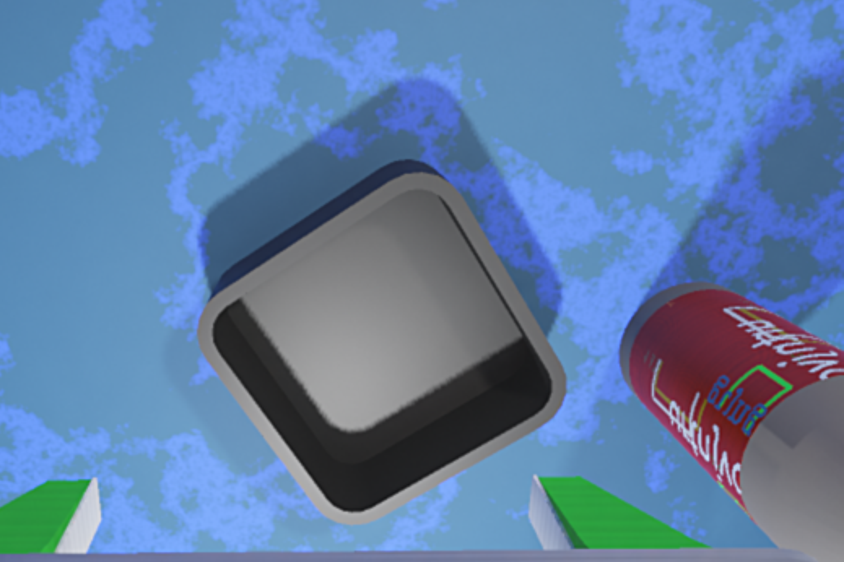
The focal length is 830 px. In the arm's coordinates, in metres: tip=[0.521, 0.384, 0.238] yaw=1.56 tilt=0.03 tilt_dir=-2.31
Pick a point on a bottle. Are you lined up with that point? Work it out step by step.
Bottle: pixel (748, 408)
Where the gripper would land: (324, 233)
Error right in the image ≈ 0.147 m
Error up in the image ≈ -0.040 m
Image right, in the arm's axes = (cos(yaw), sin(yaw)) = (cos(1.56), sin(1.56)) = (0.011, 1.000)
Image up, in the arm's axes = (-sin(yaw), cos(yaw)) = (-1.000, 0.011)
Move = error right × image right + error up × image up = 0.147 × (0.011, 1.000) + (-0.040) × (-1.000, 0.011) = (0.042, 0.147) m
New position = tip + move = (0.521, 0.384) + (0.042, 0.147) = (0.563, 0.531) m
Distance to move = √(0.042² + 0.147²) = 0.153 m
Lined up (within 0.02 m)? 0.153 ≥ 0.02, so no
